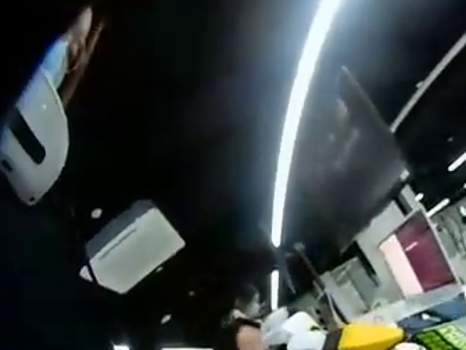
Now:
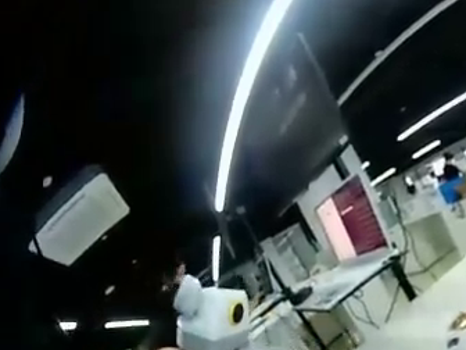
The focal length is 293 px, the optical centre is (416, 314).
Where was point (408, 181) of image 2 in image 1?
[462, 211]
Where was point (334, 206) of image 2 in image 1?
[398, 242]
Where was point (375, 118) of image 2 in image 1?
[423, 150]
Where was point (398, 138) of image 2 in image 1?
[449, 168]
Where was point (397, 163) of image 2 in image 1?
[450, 193]
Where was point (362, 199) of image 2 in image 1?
[427, 234]
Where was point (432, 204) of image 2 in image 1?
out of view
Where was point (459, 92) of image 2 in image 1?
out of view
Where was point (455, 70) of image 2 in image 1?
out of view
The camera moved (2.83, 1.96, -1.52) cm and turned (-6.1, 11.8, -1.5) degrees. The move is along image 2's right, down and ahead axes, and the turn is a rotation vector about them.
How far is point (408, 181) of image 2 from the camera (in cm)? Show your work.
Match in image 1: (462, 211)
Lens distortion: too large to triangulate
Estimated depth ≈ 519.4 cm
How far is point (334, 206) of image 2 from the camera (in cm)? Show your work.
Match in image 1: (398, 242)
Lens distortion: too large to triangulate
Estimated depth ≈ 84.9 cm
